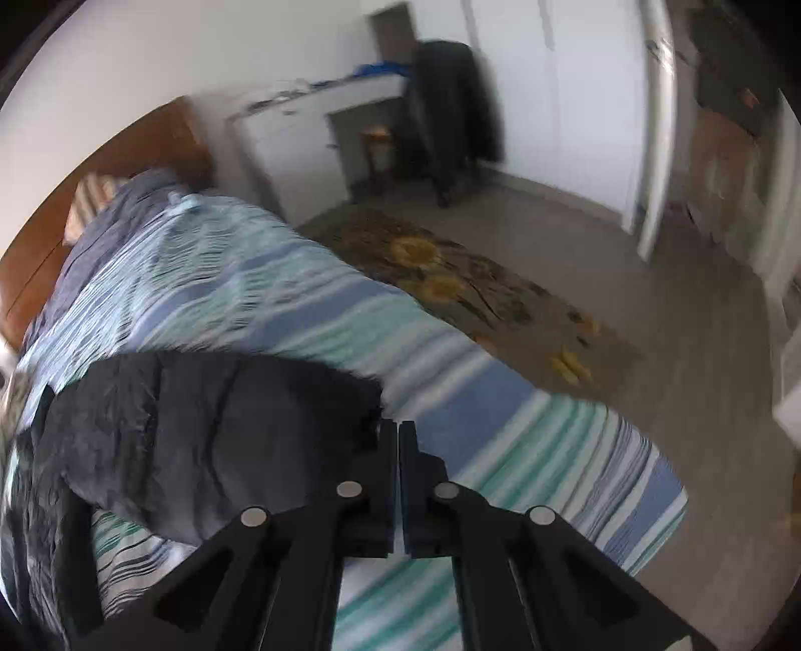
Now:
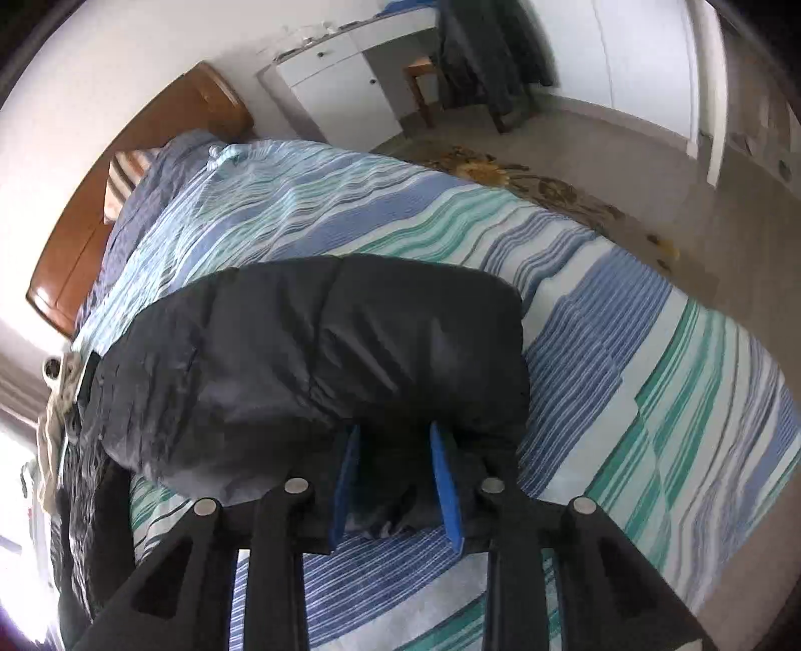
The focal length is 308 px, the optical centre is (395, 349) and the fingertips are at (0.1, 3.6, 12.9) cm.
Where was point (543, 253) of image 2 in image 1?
[429, 366]
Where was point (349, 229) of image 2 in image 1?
[280, 333]
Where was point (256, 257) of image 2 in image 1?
[206, 343]
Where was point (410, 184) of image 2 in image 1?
[334, 288]
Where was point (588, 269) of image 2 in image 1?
[461, 382]
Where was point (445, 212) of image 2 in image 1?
[359, 321]
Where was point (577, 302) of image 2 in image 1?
[444, 410]
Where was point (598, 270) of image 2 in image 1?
[470, 383]
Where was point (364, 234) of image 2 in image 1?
[289, 338]
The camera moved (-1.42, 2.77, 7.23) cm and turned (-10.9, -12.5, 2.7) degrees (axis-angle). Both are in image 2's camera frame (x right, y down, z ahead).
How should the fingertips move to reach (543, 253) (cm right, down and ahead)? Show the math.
Same point in image 1: (429, 366)
Lens distortion: too large to triangulate
Depth by eye ≈ 17.9 cm
Right of the camera ≈ 9.8 cm
Down from the camera ≈ -6.4 cm
From the fingertips = (right, down, depth) - fingertips = (9.8, -6.4, 17.9) - (0.1, 3.6, 12.9) = (9.7, -10.0, 5.0) cm
Would closing now pinch that exact spot? no
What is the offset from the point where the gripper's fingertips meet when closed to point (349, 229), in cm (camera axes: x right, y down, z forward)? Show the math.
Same point in image 1: (280, 333)
Lens distortion: too large to triangulate
Depth by eye ≈ 25.2 cm
Right of the camera ≈ -4.0 cm
Down from the camera ≈ -10.5 cm
From the fingertips = (right, down, depth) - fingertips = (-4.0, -10.5, 25.2) - (0.1, 3.6, 12.9) = (-4.1, -14.1, 12.3) cm
Would closing now pinch that exact spot? no
